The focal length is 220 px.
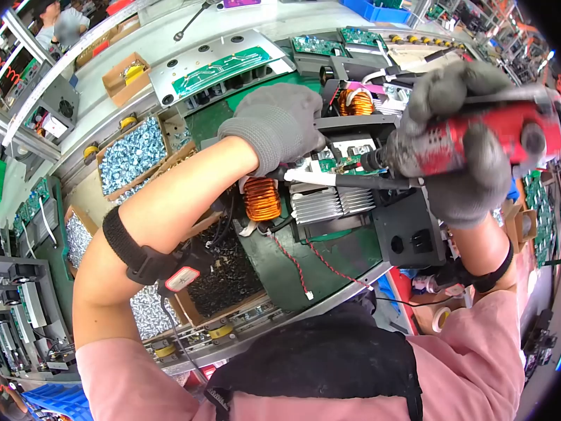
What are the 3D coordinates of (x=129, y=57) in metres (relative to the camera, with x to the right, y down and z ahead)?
(-0.456, -0.483, 0.416)

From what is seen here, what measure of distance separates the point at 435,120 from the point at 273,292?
32.5 cm

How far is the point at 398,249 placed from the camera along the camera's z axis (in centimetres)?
31.8

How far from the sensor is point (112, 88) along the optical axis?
397mm

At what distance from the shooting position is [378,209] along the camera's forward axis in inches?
14.93

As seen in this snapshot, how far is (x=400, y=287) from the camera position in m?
0.87

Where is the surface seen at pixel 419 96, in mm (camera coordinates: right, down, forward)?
(81, -66, 93)

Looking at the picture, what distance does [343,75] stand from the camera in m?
0.27

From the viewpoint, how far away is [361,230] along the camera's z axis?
0.37 meters

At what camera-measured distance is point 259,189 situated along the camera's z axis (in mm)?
280

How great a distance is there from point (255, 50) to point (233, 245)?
0.42 metres

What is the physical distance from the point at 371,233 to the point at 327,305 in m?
0.15

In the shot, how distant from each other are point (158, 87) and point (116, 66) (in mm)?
333

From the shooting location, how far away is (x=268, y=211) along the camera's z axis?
292mm

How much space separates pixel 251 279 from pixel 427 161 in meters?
0.37

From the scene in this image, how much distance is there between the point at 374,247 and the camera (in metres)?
0.37

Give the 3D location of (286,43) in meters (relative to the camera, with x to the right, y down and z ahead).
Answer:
(0.025, -0.464, 0.467)
